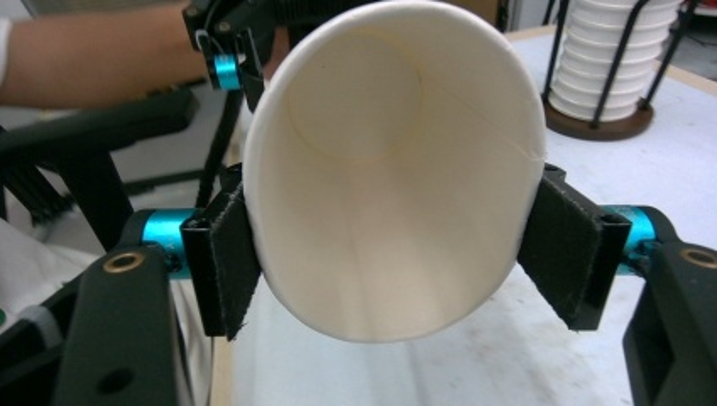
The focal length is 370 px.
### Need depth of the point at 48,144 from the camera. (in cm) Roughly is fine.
approx. 38 centimeters

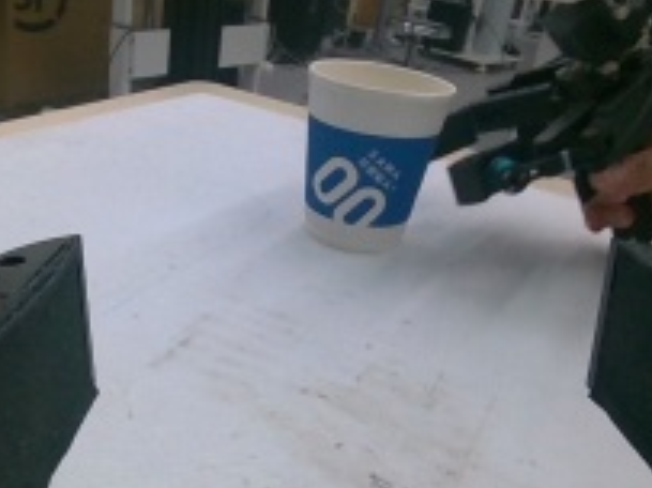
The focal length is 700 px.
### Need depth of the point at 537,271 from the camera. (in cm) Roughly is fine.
approx. 41 centimeters

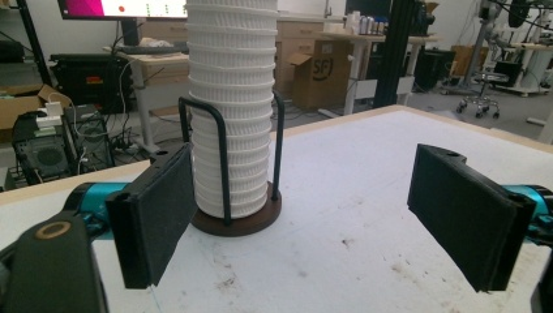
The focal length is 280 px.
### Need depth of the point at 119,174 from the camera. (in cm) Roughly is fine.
approx. 40 centimeters

